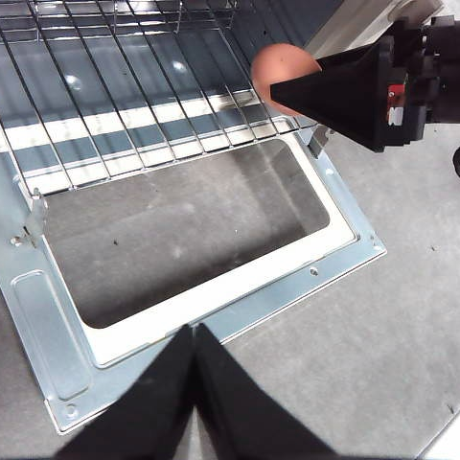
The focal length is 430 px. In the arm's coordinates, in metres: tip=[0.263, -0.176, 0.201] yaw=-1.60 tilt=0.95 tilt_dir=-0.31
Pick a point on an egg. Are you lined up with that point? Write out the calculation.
Egg: pixel (278, 62)
Where the gripper would land if lowered straight down: (88, 420)
Offset right in the picture ≈ 0.087 m
Offset up in the picture ≈ 0.229 m
Picture right, in the arm's axes = (cos(yaw), sin(yaw)) = (cos(-1.60), sin(-1.60)) = (-0.029, -1.000)
Picture up, in the arm's axes = (-sin(yaw), cos(yaw)) = (1.000, -0.029)
Move = offset right * picture right + offset up * picture up = 0.087 * (-0.029, -1.000) + 0.229 * (1.000, -0.029) = (0.226, -0.094) m
Target = tip + move = (0.263, -0.176) + (0.226, -0.094) = (0.489, -0.270) m
Length of the move = sqrt(0.226^2 + (-0.094)^2) = 0.245 m
Lined up (within 0.02 m)? 0.245 >= 0.02, so no
